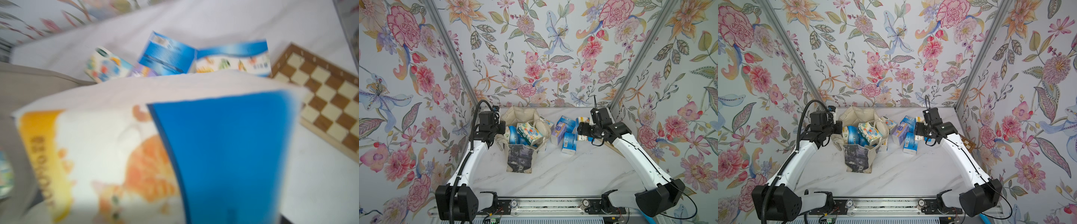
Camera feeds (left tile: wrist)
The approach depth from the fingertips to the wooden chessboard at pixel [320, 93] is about 17.5 centimetres.
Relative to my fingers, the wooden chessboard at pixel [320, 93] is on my right.
